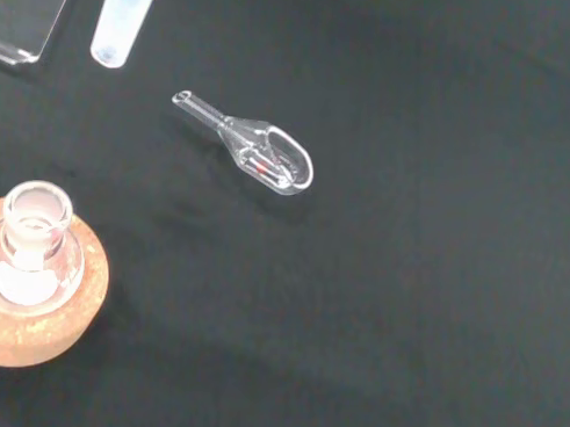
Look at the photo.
point (329, 347) depth value: 44.2 cm
measured depth of point (95, 425): 35.2 cm
depth offset point (380, 124) relative to point (81, 316): 22.2 cm
